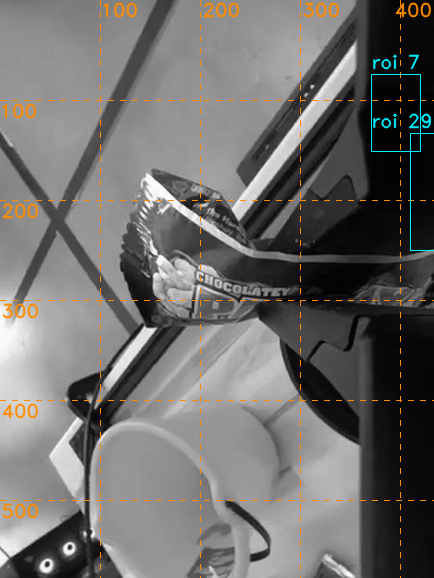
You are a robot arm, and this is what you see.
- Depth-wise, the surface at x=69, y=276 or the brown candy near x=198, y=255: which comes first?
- The brown candy near x=198, y=255
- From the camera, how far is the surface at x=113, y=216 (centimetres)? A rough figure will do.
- 165 cm
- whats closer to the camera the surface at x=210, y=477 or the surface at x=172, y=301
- The surface at x=172, y=301
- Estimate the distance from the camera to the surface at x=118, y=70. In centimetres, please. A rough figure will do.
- 155 cm
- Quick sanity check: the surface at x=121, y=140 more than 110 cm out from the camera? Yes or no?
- Yes
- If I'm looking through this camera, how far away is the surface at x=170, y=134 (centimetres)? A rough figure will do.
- 145 cm
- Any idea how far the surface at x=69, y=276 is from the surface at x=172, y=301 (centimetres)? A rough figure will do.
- 191 cm
